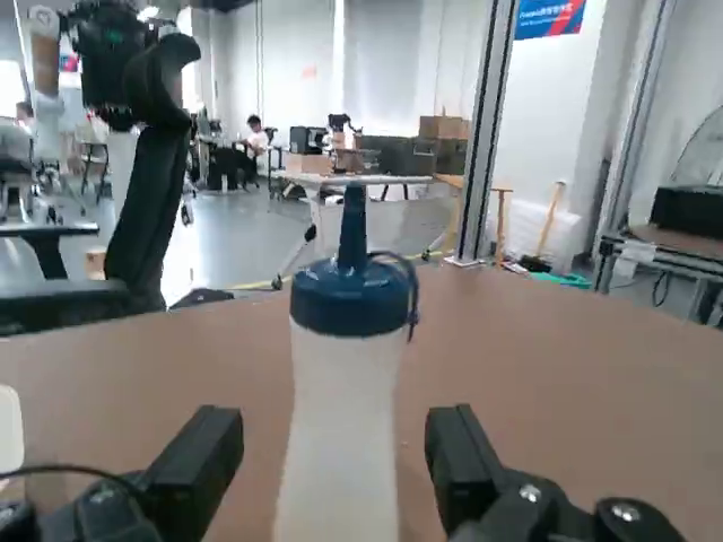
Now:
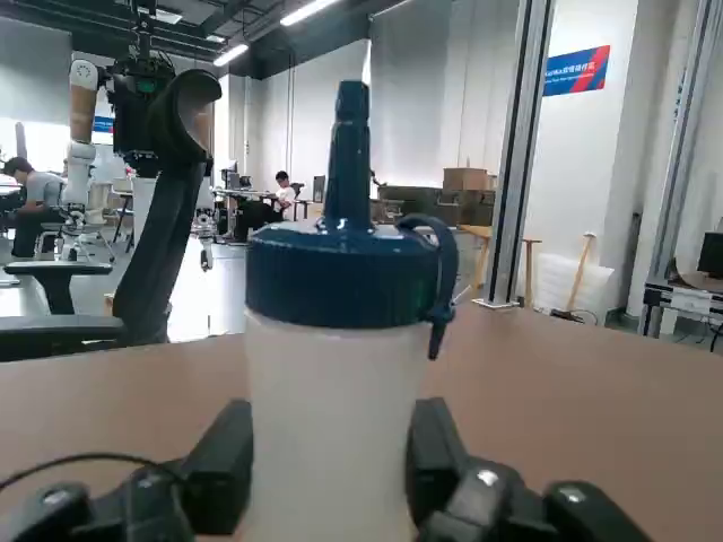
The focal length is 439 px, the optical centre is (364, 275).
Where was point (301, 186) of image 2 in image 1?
[274, 131]
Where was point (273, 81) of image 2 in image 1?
[240, 16]
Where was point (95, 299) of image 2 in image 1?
[75, 256]
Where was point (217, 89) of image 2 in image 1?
[197, 52]
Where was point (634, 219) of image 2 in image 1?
[603, 165]
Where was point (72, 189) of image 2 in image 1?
[43, 143]
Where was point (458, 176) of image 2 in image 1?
[433, 124]
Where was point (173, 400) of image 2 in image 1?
[203, 359]
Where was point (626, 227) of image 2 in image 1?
[595, 173]
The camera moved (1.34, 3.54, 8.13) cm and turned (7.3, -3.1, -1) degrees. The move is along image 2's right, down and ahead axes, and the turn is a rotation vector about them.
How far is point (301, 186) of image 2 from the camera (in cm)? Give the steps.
Match in image 1: (274, 131)
Lens distortion: small
Corrected for the turn = (274, 131) rotated by (-7.3, 3.1, 1) degrees = (303, 191)
Disparity in y = 191 - 186 = 5 px, too small to triangulate
Estimated depth ~ 605.8 cm
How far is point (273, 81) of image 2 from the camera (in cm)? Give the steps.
Match in image 1: (240, 16)
Lens distortion: small
Corrected for the turn = (240, 16) rotated by (-7.3, 3.1, 1) degrees = (276, 87)
Disparity in y = 87 - 81 = 6 px, too small to triangulate
Estimated depth ~ 606.4 cm
